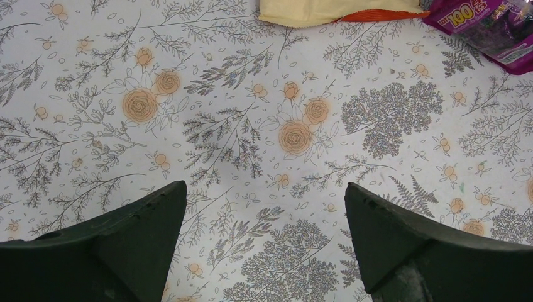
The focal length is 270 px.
Pulling the purple snack pack toward the side edge of the photo it's farthest from: left or right?
Options: left | right
Answer: left
Suppose the image is mirrored across its horizontal midline. Is the purple snack pack then right or left of centre?
Options: right | left
Answer: right
